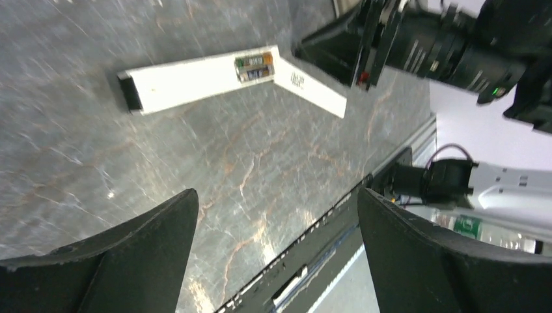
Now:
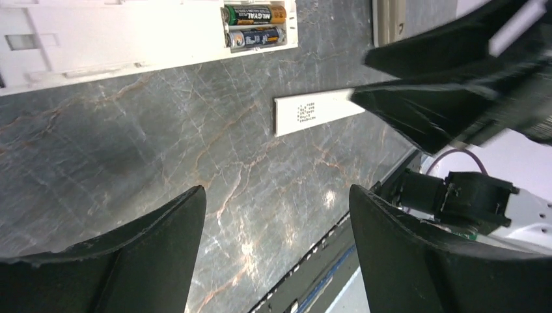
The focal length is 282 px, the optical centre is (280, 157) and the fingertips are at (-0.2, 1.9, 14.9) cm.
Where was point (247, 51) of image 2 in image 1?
[250, 83]
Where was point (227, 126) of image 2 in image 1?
[242, 129]
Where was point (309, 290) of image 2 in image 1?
[316, 258]
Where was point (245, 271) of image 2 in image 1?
[263, 232]
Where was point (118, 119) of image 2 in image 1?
[182, 127]
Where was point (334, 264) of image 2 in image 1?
[337, 239]
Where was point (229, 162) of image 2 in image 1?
[245, 153]
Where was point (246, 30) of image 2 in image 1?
[249, 71]
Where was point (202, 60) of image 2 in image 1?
[226, 90]
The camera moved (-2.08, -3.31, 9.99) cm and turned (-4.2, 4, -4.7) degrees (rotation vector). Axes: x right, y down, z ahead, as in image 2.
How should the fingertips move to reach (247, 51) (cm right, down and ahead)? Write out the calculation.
Match in image 1: (250, 83)
Lens distortion: small, but the point shifts too little to triangulate reliably
Depth ≈ 15.4 cm
Right of the camera = (x − centre x) × depth ÷ focal length = (247 − 280) × 15.4 ÷ 282 = -1.8 cm
Down from the camera = (y − centre y) × depth ÷ focal length = (51 − 157) × 15.4 ÷ 282 = -5.8 cm
Offset = (right, down, depth) − fingertips = (-1.8, -5.8, 15.4) − (-0.2, 1.9, 14.9) = (-1.6, -7.7, 0.5) cm
If I closed now, would that point be between the fingertips? no
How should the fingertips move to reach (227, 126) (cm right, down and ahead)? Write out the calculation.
Match in image 1: (242, 129)
Lens distortion: small
With the camera's turn undone = (242, 129) rotated by (4.2, -4, 4.7) degrees = (225, 104)
Shift in y = 104 − 126 = -22 px
Pixels from centre = 104 − 157 = -53 px
Depth = (focal length × move down − pixels from centre × move ahead) ÷ shift = (282 × (-3.31) − (-53) × 9.99) ÷ (-22) = (-933.42 − (-529.47)) ÷ (-22) = -403.95 ÷ (-22) = 18.4 cm
Right of the camera = (x − centre x) × depth ÷ focal length = (227 − 280) × 18.4 ÷ 282 = -3.5 cm
Down from the camera = (y − centre y) × depth ÷ focal length = (126 − 157) × 18.4 ÷ 282 = -2.0 cm
Offset = (right, down, depth) − fingertips = (-3.5, -2.0, 18.4) − (-0.2, 1.9, 14.9) = (-3.3, -3.9, 3.5) cm
If I closed now, would that point be between the fingertips? no
